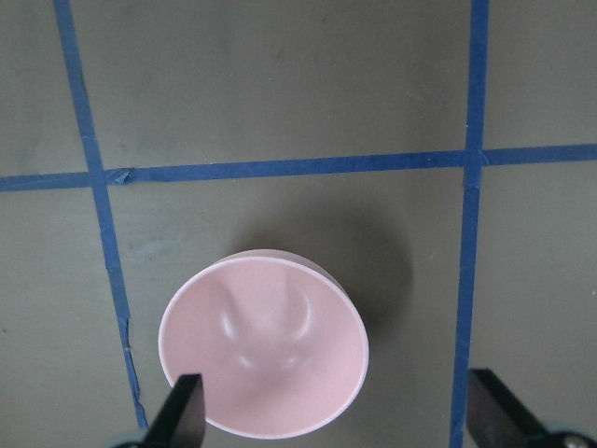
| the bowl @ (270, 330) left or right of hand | left |
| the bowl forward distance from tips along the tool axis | 5.3 in |
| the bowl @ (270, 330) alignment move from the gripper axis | 1.3 in left / 1.1 in down |
